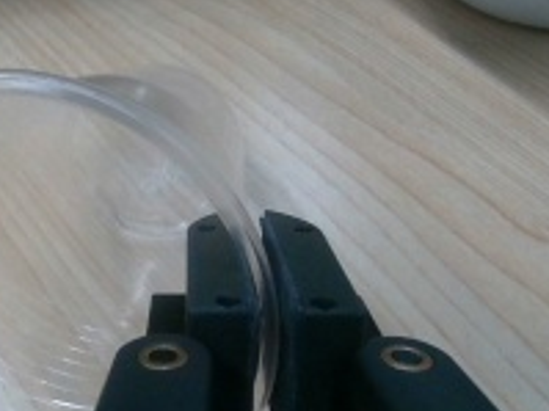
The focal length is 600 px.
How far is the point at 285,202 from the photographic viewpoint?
0.186 m

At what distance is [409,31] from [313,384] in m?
0.175

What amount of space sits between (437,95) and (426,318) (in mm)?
80

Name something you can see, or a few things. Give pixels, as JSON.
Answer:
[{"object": "clear plastic cup", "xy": [20, 249]}]

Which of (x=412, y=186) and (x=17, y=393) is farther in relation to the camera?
(x=412, y=186)

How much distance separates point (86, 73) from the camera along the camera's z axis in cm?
21.0

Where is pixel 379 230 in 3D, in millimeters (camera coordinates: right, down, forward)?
(30, 8, 182)

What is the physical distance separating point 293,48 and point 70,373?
135 mm

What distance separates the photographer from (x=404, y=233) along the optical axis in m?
0.182

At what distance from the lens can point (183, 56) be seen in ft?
0.709

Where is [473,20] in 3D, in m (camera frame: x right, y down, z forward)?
(0.070, -0.066, 0.230)

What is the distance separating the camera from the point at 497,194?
19.1cm

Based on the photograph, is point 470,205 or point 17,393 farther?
point 470,205

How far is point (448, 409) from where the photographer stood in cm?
6.5

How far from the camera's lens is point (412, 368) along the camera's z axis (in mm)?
72

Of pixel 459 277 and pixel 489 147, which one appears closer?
pixel 459 277

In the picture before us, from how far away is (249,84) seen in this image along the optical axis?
0.210 meters

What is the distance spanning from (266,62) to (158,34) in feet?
0.138
